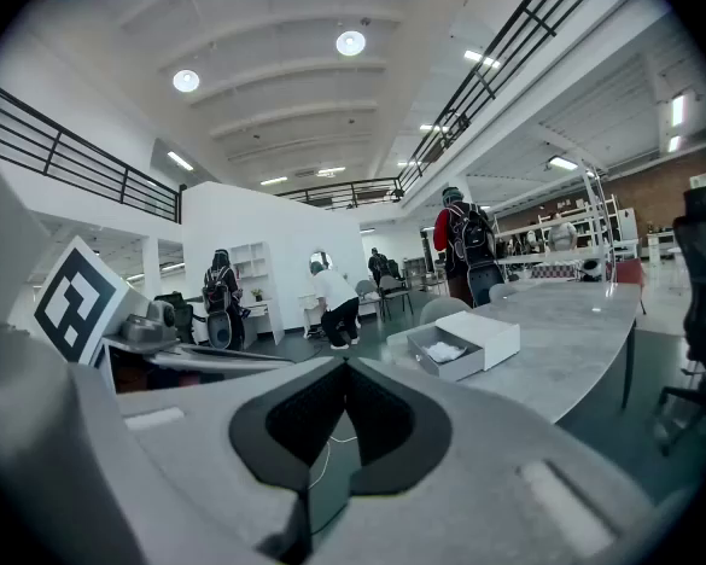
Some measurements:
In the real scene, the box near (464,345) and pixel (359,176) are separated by 7.2 m, point to point.
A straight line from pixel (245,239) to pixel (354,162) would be 5.1 m long.
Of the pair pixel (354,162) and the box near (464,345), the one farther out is pixel (354,162).
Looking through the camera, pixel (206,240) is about 3.1 m away.
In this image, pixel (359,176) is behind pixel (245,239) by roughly 3.1 m.
